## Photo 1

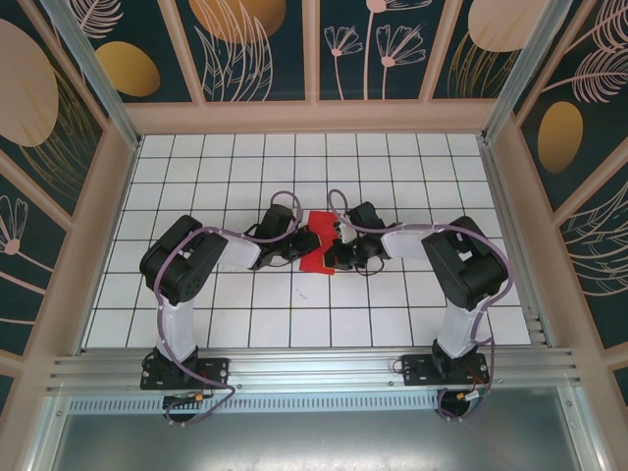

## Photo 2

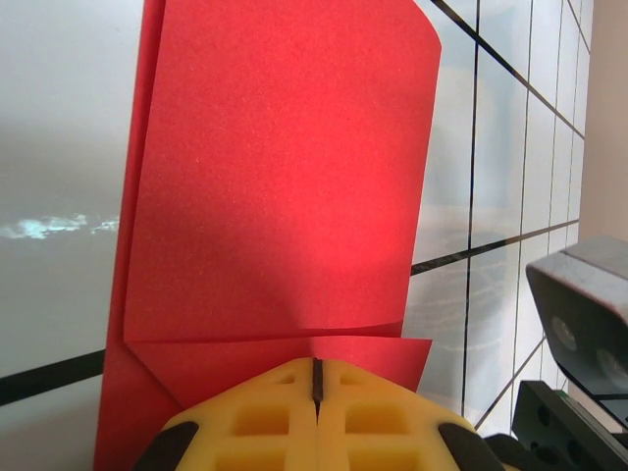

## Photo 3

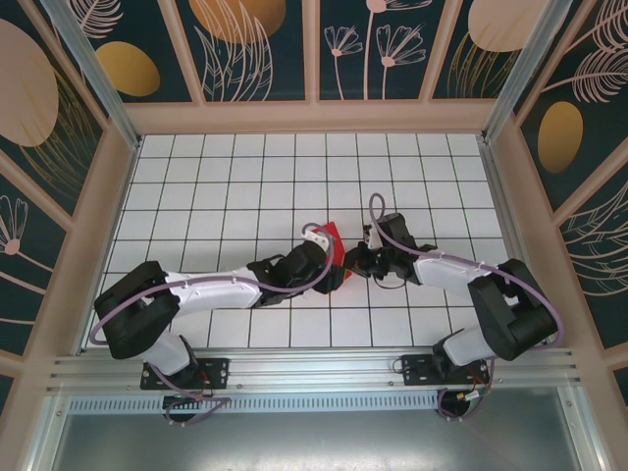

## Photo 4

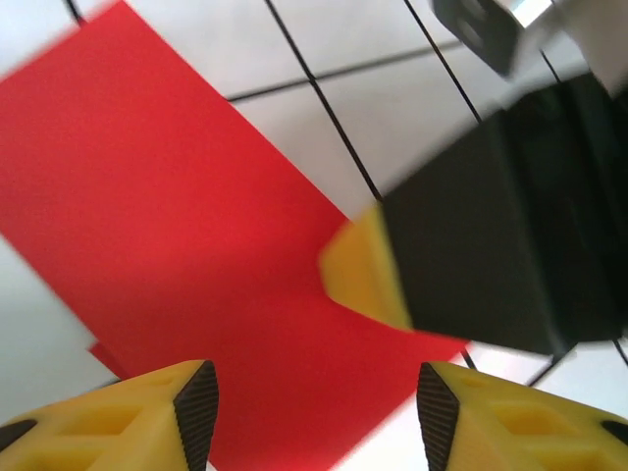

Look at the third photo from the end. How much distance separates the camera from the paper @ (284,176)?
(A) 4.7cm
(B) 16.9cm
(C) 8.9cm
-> C
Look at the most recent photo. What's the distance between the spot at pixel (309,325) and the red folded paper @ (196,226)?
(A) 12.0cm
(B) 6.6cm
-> B
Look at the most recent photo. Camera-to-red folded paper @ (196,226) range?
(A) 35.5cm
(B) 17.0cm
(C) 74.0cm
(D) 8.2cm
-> B
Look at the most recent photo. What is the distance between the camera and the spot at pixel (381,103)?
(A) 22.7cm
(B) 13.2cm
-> A
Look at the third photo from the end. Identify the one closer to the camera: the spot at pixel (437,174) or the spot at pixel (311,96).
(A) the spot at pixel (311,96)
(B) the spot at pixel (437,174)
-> A
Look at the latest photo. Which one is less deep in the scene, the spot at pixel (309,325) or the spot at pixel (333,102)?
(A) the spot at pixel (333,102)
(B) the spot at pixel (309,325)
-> B
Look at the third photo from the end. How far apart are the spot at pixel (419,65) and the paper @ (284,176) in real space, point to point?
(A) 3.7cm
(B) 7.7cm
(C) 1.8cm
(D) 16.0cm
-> B
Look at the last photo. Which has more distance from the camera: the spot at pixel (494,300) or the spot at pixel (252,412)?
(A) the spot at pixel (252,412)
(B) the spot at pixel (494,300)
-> A
